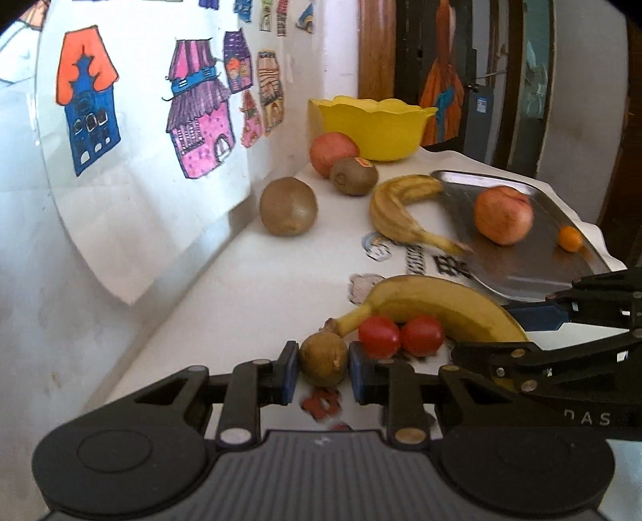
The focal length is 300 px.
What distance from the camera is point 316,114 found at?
484 mm

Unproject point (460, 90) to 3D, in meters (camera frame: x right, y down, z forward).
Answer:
(0.635, -0.868, 1.069)

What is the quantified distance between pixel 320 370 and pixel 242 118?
0.744 ft

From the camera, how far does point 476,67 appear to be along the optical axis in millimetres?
1654

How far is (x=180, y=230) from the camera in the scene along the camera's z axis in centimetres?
18.5

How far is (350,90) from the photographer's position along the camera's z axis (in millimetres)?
543

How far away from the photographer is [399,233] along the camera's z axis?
26.1 cm

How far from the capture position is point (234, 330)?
0.19 m

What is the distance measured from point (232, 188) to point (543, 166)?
177.0 centimetres

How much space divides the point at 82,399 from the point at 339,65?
0.67 metres

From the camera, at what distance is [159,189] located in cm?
16.5

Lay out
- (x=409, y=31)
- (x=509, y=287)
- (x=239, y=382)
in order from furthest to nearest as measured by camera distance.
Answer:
1. (x=409, y=31)
2. (x=509, y=287)
3. (x=239, y=382)

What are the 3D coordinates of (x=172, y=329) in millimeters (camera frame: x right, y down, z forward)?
(-103, 36, 183)

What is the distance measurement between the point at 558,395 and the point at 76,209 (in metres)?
0.22

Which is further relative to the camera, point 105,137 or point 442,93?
point 442,93

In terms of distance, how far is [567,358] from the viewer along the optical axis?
0.280 feet

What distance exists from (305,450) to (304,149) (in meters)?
0.48

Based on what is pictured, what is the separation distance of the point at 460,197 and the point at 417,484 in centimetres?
39.7

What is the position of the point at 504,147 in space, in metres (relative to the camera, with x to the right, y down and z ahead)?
(1.486, -1.075, 1.948)

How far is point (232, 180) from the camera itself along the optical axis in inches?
9.67

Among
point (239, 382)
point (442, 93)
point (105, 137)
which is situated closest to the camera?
point (239, 382)

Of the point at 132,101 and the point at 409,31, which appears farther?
the point at 409,31

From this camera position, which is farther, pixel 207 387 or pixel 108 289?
pixel 108 289
